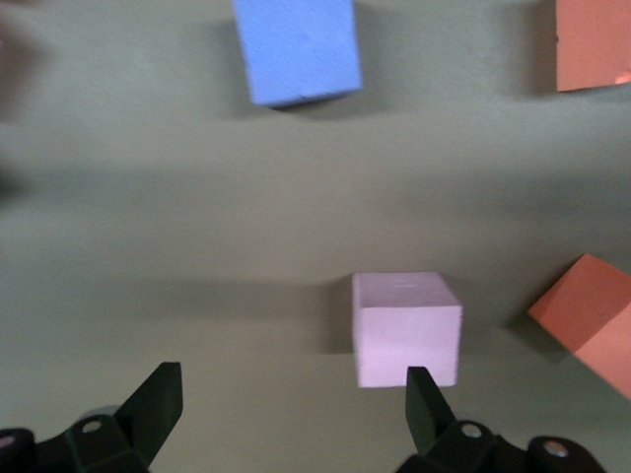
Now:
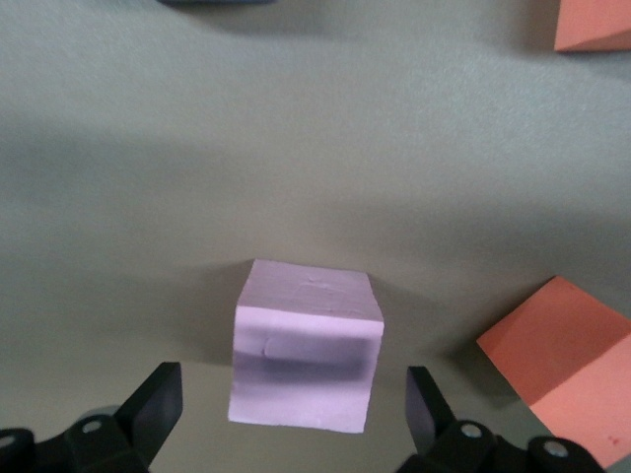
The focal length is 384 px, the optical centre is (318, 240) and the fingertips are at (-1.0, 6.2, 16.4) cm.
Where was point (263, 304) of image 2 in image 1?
[377, 304]
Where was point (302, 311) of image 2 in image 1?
[404, 306]
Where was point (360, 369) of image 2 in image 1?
[447, 341]
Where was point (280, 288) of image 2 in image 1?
[382, 291]
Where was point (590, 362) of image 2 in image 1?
[615, 315]
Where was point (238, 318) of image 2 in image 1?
[362, 317]
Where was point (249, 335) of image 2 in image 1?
[371, 328]
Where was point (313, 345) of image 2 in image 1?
[414, 329]
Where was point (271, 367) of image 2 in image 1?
[387, 347]
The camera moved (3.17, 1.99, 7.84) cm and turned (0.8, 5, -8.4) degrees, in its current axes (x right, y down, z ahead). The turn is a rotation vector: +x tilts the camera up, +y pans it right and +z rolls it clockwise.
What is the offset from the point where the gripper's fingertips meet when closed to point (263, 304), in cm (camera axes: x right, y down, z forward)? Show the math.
Match in image 1: (377, 304)
Lens distortion: small
Corrected for the turn = (377, 304) rotated by (-0.8, -5, 8.4) degrees = (333, 314)
Disparity in x = 333 - 263 = 70 px
Pixels from centre = 333 - 318 = 15 px
Depth = (focal length · move right - pixels from centre · move ahead) / disparity = (384 · 3.17 - 15 · 7.84) / 70 = (1217.28 - 117.6) / 70 = 1099.68 / 70 = 15.7 cm
Right of the camera = (x - centre x) · depth / focal length = (263 - 318) · 15.7 / 384 = -2.2 cm
Down from the camera = (y - centre y) · depth / focal length = (304 - 240) · 15.7 / 384 = 2.6 cm
Offset = (right, down, depth) - fingertips = (-2.2, 2.6, 15.7) - (-1.0, 6.2, 16.4) = (-1.2, -3.6, -0.7) cm
Is that point where the fingertips would close? no
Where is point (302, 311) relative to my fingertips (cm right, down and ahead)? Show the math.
Match in image 1: (404, 306)
Lens distortion: small
Corrected for the turn = (404, 306) rotated by (-0.8, -5, 8.4) degrees = (359, 320)
Disparity in x = 359 - 302 = 57 px
Pixels from centre = 359 - 318 = 41 px
Depth = (focal length · move right - pixels from centre · move ahead) / disparity = (384 · 3.17 - 41 · 7.84) / 57 = (1217.28 - 321.44) / 57 = 895.84 / 57 = 15.7 cm
Right of the camera = (x - centre x) · depth / focal length = (302 - 318) · 15.7 / 384 = -0.7 cm
Down from the camera = (y - centre y) · depth / focal length = (311 - 240) · 15.7 / 384 = 2.9 cm
Offset = (right, down, depth) - fingertips = (-0.7, 2.9, 15.7) - (-1.0, 6.2, 16.4) = (0.3, -3.3, -0.7) cm
Is that point where the fingertips would close? no
